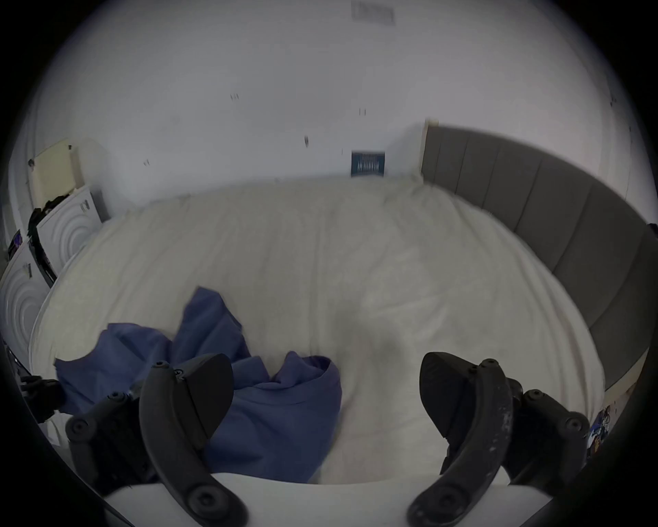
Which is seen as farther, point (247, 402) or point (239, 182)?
point (239, 182)

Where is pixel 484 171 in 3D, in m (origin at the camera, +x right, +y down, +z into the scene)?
(0.487, -0.292, 0.438)

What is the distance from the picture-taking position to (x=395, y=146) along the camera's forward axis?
2.812ft

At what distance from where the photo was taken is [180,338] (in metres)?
0.218

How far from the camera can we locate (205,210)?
0.593m

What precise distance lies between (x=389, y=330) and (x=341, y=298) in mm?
86

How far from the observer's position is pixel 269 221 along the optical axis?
490 mm

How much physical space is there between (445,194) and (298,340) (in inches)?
26.96

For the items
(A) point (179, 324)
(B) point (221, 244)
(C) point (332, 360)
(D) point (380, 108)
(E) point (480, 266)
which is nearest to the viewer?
(C) point (332, 360)

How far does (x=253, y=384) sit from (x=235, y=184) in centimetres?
101.1

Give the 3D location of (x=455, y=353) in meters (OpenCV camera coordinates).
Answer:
(0.170, 0.120, 0.208)

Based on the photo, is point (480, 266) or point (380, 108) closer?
point (480, 266)

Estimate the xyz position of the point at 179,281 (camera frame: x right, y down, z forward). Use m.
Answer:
(-0.302, 0.035, 0.317)

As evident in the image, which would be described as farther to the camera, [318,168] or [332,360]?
[318,168]

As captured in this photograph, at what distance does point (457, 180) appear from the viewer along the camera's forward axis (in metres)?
0.580

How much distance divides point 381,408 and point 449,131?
90.0cm

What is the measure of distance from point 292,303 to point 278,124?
34.64 inches

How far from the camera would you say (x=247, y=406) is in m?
0.147

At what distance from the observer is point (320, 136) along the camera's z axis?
0.812 m

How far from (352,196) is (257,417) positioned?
607mm

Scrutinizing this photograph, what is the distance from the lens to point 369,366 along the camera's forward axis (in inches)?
8.32

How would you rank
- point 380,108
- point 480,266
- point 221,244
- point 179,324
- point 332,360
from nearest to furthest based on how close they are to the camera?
point 332,360, point 179,324, point 480,266, point 221,244, point 380,108

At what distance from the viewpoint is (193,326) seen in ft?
0.777
